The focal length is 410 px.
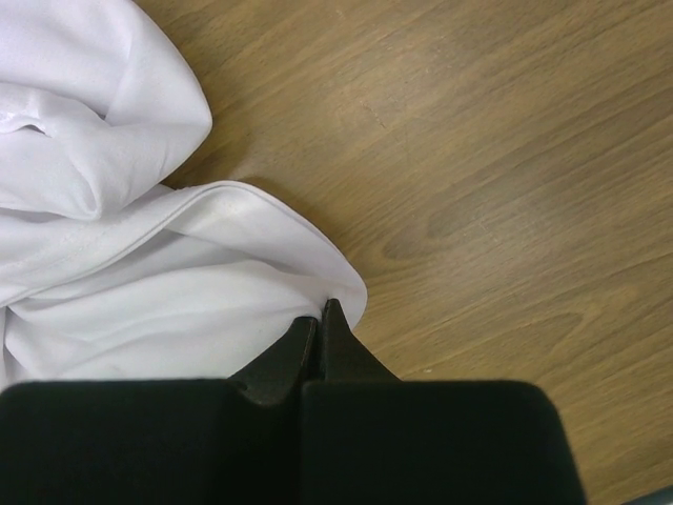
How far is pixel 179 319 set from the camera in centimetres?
18.4

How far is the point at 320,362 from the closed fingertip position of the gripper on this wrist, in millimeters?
57

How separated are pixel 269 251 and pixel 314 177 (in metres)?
0.042

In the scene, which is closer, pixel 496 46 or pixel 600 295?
pixel 496 46

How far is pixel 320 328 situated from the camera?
0.116 m

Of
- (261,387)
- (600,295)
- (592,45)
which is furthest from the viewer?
(600,295)

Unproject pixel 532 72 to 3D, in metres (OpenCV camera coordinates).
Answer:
(0.087, -0.082, 0.184)

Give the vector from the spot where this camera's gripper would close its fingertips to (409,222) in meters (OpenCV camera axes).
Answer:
(0.040, -0.035, 0.051)

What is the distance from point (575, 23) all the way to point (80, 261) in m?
0.235

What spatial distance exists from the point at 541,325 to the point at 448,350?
0.048 metres

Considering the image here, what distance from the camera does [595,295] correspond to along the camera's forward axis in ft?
0.671

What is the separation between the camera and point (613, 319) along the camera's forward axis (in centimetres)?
20.7

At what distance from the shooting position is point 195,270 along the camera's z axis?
0.187 m

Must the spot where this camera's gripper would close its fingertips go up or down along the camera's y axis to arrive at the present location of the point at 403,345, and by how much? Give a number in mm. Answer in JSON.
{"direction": "down", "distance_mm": 27}

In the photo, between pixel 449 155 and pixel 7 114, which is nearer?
pixel 7 114

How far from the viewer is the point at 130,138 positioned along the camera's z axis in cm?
15.2

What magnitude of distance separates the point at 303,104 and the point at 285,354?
0.438 feet

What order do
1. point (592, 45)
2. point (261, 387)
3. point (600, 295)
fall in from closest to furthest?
point (261, 387)
point (592, 45)
point (600, 295)

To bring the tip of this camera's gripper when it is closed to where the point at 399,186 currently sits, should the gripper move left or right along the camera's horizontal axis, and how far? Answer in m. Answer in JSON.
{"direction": "right", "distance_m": 0.034}

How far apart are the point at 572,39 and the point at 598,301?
12.4 centimetres

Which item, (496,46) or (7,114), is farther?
(496,46)

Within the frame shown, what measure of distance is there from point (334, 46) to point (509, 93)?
0.082 metres

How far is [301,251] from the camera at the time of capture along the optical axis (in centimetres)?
19.0

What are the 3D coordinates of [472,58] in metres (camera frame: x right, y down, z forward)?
(0.060, -0.088, 0.184)

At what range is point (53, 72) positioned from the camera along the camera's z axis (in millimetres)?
168

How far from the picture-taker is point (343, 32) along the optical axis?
0.184 m

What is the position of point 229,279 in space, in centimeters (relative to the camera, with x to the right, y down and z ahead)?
(-4.9, 1.1, 18.4)
